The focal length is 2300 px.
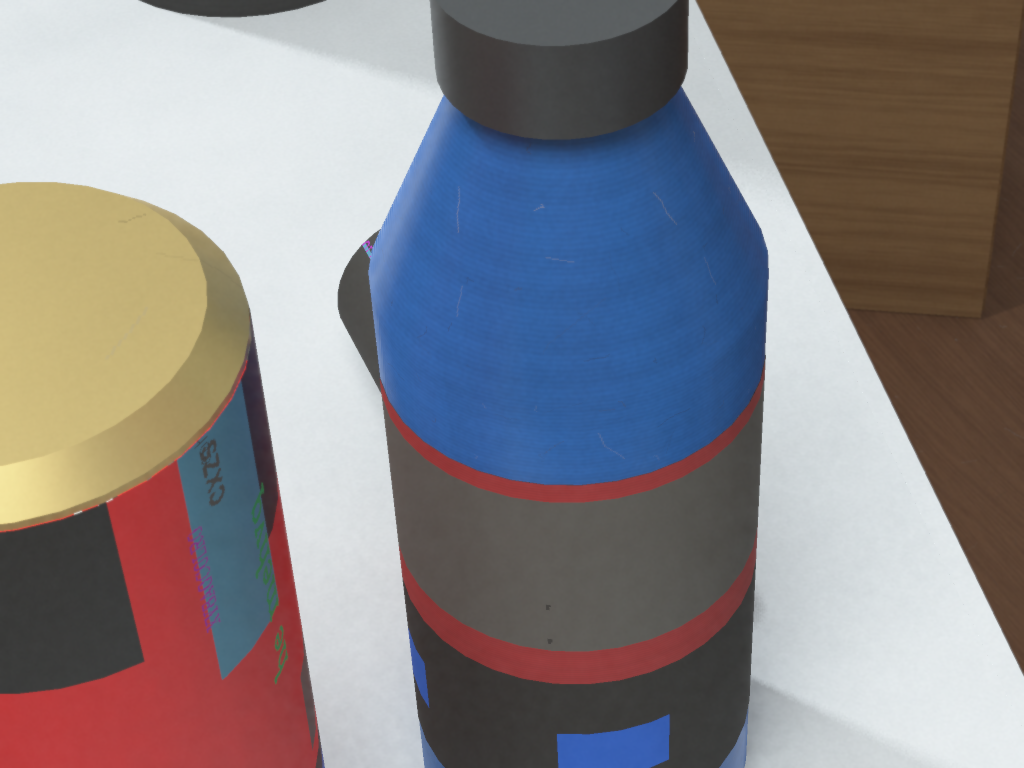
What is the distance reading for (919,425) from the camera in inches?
84.06

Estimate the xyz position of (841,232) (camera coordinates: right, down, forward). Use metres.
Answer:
(0.313, -0.144, 2.185)

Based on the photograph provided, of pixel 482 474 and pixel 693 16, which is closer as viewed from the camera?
pixel 482 474

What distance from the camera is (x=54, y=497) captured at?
8.94 inches

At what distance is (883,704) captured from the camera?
1.208 ft

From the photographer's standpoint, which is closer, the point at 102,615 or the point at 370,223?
the point at 102,615

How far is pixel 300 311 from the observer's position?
0.442 meters

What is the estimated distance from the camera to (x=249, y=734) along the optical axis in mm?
268

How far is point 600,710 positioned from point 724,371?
0.059 metres

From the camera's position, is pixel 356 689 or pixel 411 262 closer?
pixel 411 262

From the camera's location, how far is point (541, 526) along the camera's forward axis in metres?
0.292

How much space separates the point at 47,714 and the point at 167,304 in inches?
1.81

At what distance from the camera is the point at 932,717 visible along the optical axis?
1.200ft

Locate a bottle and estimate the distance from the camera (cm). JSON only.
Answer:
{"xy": [573, 396], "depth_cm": 27.6}

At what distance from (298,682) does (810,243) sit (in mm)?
201

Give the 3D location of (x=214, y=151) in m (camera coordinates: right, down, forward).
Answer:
(-0.062, -0.048, 0.479)

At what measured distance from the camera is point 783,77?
207.1cm

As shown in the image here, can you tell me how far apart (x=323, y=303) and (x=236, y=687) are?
0.189 m
